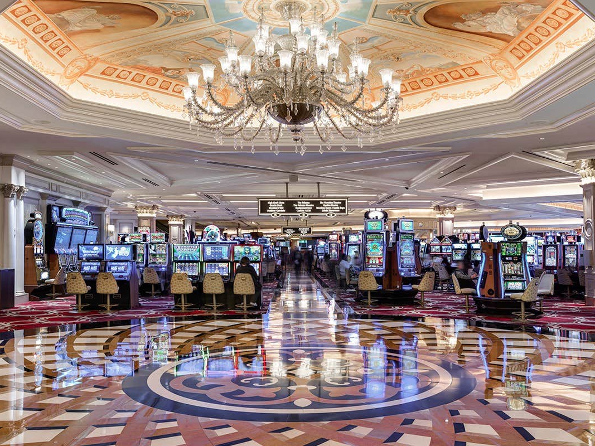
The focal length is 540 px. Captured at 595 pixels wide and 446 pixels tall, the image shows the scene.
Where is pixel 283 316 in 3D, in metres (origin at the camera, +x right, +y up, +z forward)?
(-0.24, -1.53, 8.77)

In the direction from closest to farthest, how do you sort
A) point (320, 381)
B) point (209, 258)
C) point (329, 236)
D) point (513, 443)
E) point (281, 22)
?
point (513, 443) < point (320, 381) < point (281, 22) < point (209, 258) < point (329, 236)

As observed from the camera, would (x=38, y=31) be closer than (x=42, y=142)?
Yes

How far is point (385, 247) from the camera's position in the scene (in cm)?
1159

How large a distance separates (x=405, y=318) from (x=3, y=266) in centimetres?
731

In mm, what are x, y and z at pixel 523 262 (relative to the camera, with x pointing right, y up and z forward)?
(3910, -680, 9291)

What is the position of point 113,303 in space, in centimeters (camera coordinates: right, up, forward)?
(-350, -152, 1019)

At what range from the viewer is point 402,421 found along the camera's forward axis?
11.3 ft

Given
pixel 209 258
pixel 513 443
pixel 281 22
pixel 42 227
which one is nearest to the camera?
pixel 513 443

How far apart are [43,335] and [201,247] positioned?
4058 mm

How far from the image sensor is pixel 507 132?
25.6ft

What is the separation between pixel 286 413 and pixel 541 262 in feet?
42.2

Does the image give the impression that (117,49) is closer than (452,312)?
Yes

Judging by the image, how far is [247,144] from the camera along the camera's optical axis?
8631 mm

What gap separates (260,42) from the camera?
439 cm

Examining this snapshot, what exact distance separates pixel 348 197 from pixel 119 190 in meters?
7.11

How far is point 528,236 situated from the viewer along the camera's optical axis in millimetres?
14688

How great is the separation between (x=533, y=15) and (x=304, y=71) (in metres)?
2.48

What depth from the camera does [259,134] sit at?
8303 millimetres

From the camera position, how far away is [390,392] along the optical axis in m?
4.10

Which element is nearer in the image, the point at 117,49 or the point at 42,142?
the point at 117,49

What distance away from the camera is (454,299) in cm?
1188

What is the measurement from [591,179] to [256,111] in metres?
7.88
